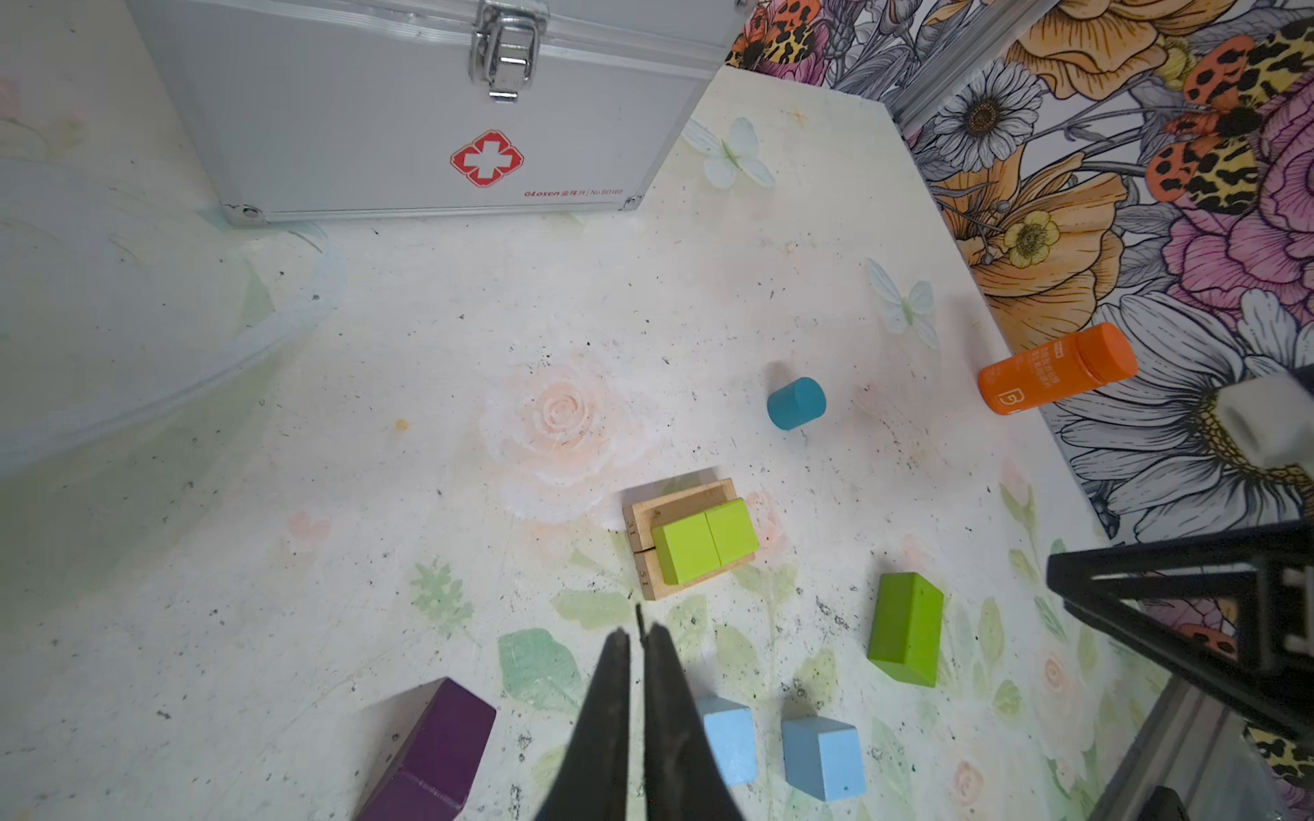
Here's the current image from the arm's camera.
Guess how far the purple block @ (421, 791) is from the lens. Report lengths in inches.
around 6.9 in
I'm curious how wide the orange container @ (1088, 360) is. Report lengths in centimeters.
around 5.1 cm
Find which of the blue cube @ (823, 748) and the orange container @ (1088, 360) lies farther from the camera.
the orange container
